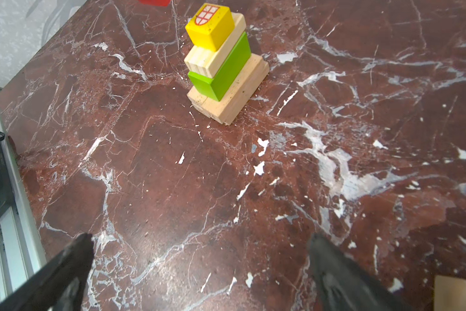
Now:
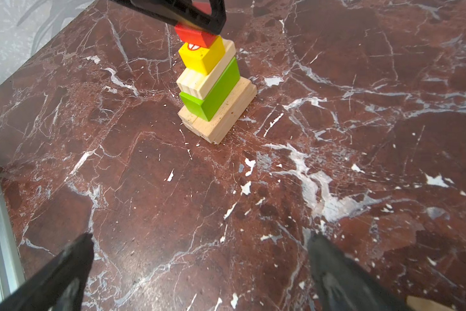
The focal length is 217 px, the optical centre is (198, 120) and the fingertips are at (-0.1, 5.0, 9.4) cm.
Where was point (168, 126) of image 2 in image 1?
[178, 109]
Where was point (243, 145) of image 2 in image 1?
[255, 125]
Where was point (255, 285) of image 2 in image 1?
[271, 264]
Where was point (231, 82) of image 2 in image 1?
[241, 59]
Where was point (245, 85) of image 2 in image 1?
[256, 62]
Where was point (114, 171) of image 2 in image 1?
[125, 155]
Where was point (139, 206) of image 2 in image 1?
[152, 189]
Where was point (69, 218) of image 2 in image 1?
[84, 202]
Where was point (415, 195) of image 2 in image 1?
[446, 171]
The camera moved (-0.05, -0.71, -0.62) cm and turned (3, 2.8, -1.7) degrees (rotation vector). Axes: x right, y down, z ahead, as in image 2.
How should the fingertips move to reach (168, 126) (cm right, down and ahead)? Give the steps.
Match in image 1: (178, 109)
Lens distortion: small
With the camera's turn undone = (178, 109) rotated by (-3, -2.8, 1.7) degrees = (167, 120)
Shift in y = 120 − 126 = -6 px, too small to triangulate
Depth ≈ 27.8 cm
Right of the camera = (x − centre x) × depth / focal length = (168 − 198) × 27.8 / 217 = -3.8 cm
Down from the camera = (y − centre y) × depth / focal length = (126 − 120) × 27.8 / 217 = 0.8 cm
From the fingertips = (right, down, depth) − fingertips = (-3.8, 0.8, 27.8) − (-0.1, 5.0, 9.4) = (-3.7, -4.2, 18.4) cm
Between the fingers? no
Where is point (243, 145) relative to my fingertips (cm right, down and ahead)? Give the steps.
Match in image 1: (255, 125)
Lens distortion: small
With the camera's turn undone = (255, 125) rotated by (-3, -2.8, 1.7) degrees = (244, 138)
Shift in y = 138 − 145 = -7 px, too small to triangulate
Depth ≈ 23.1 cm
Right of the camera ≈ 4.8 cm
Down from the camera ≈ 2.5 cm
From the fingertips = (right, down, depth) − fingertips = (4.8, 2.5, 23.1) − (-0.1, 5.0, 9.4) = (4.9, -2.5, 13.7) cm
Between the fingers? no
